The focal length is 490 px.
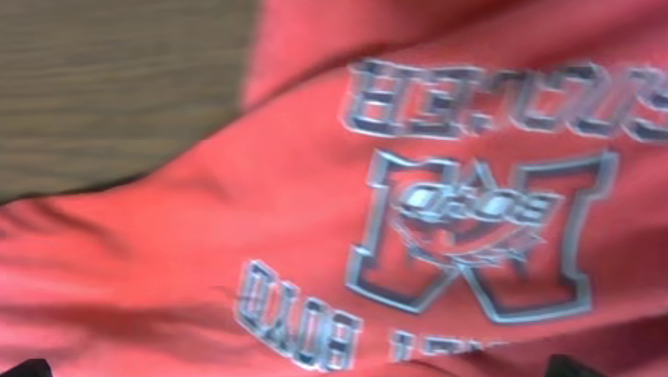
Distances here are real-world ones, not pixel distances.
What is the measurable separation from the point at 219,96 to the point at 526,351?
268 mm

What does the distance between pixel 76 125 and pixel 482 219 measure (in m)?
0.29

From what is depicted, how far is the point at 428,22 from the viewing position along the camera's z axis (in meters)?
0.34

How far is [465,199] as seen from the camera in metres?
0.32

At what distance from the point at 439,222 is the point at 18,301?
1.018ft

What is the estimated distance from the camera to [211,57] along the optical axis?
0.35m

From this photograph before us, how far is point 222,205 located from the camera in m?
0.35

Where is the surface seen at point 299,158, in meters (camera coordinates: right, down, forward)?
(-0.025, -0.020, 0.348)

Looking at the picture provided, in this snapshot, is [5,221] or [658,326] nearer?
[658,326]

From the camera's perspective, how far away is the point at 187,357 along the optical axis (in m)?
0.34

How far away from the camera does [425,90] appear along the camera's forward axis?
1.061 feet

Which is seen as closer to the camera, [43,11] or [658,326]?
[658,326]

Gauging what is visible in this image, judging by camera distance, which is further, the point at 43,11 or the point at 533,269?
the point at 43,11

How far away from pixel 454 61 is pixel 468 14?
0.121ft

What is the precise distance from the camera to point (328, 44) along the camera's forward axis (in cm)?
34.4

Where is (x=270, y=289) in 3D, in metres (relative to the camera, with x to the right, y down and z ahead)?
(-0.045, 0.071, 0.343)

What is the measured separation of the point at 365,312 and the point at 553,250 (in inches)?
4.93

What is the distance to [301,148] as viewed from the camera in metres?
0.35

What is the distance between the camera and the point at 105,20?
1.150 ft

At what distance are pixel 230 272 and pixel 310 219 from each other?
6.9 centimetres

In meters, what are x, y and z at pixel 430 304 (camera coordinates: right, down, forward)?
(0.062, 0.076, 0.325)
